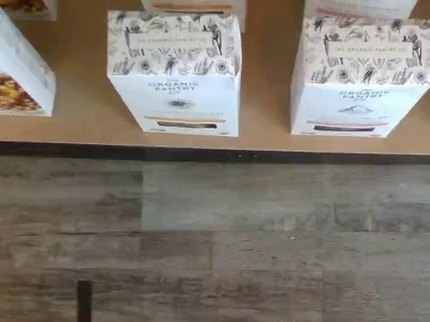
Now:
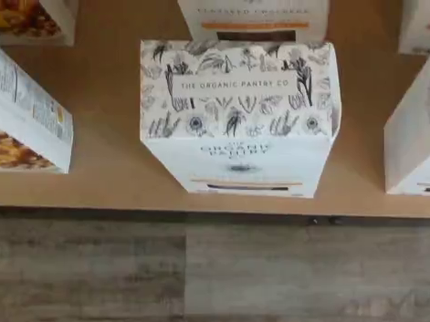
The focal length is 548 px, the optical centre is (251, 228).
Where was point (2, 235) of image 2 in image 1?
out of view
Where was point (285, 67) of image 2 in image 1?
[204, 30]
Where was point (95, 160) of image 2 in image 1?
[71, 106]
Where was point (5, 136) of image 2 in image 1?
[10, 79]
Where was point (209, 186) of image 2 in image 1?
[158, 124]
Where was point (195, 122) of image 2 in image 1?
[145, 64]
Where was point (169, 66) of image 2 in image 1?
[127, 27]
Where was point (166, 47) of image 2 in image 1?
[125, 15]
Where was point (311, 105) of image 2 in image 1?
[221, 54]
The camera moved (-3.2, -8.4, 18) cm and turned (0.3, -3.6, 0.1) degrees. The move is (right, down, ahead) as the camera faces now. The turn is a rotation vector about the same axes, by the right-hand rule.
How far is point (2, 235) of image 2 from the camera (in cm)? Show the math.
Match in image 1: out of view, so can't triangulate
Depth ≈ 59.8 cm
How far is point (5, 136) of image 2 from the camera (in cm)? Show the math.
Match in image 1: (10, 79)
Lens distortion: small
Without the rotation = (10, 79) rotated by (-0.3, 3.6, -0.1) degrees = (50, 86)
Parallax in y = 86 − 136 = -50 px
Pixels from centre = 86 − 228 = -142 px
Depth = (focal length × move down − pixels from centre × move ahead) / parallax = (548 × (-8.4) − (-142) × 18) / (-50) = (-4603.2 − (-2556)) / (-50) = -2047.2 / (-50) = 40.9 cm
